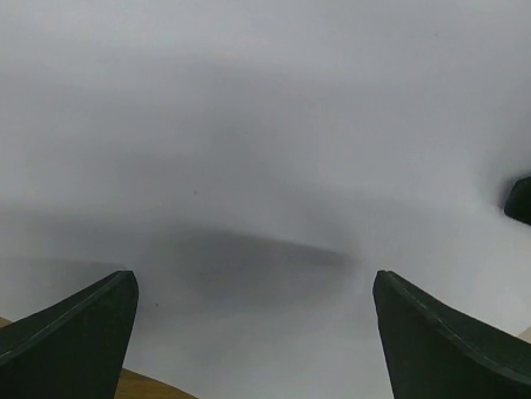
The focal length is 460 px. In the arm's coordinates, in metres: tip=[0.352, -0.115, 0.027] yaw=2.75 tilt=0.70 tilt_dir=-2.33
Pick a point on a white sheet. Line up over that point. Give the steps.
White sheet: at (257, 124)
Spot straight below the gripper: (241, 268)
Offset right in the picture ≈ 0.007 m
Offset up in the picture ≈ 0.049 m
Picture right, in the arm's axes = (cos(yaw), sin(yaw)) = (cos(2.75), sin(2.75)) = (-0.924, 0.382)
Picture up, in the arm's axes = (-sin(yaw), cos(yaw)) = (-0.382, -0.924)
Move = offset right × picture right + offset up × picture up = 0.007 × (-0.924, 0.382) + 0.049 × (-0.382, -0.924) = (-0.025, -0.043) m
Goal = tip + move = (0.352, -0.115) + (-0.025, -0.043) = (0.327, -0.158) m
Length of the move = √((-0.025)² + (-0.043)²) = 0.050 m
Lined up before moving (within 0.02 m)? 0.050 ≥ 0.02, so no
